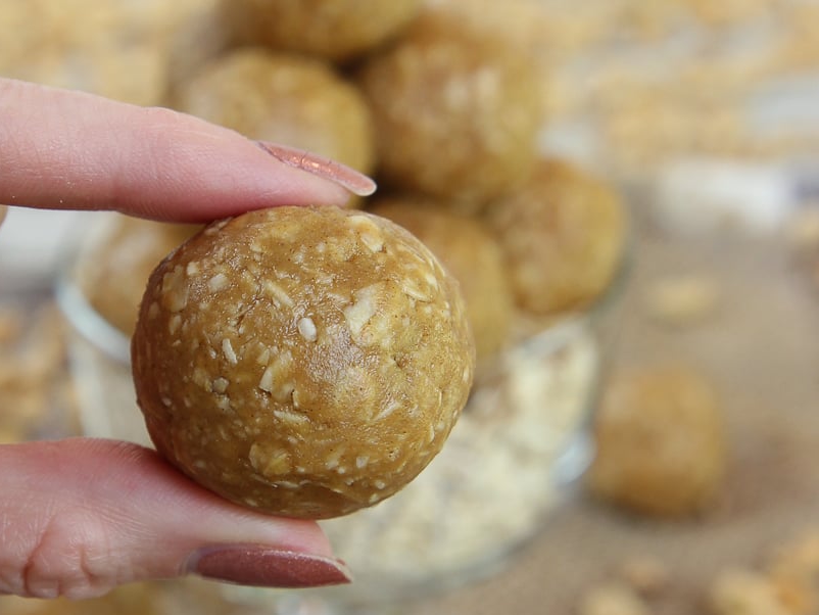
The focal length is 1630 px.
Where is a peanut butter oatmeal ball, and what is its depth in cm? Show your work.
Position in the image: (303, 360)
Edge pixels: (135, 363), (472, 357)
Apparent span = sqrt((472 - 135)^2 + (363 - 357)^2) = 337 px
Actual span: about 3.5 cm
Depth = focal length * actual span / apparent span = 1630 * 3.5 / 337 = 16.9 cm
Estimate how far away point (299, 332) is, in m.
0.167
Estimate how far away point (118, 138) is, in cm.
17.2
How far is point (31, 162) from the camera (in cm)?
17.0
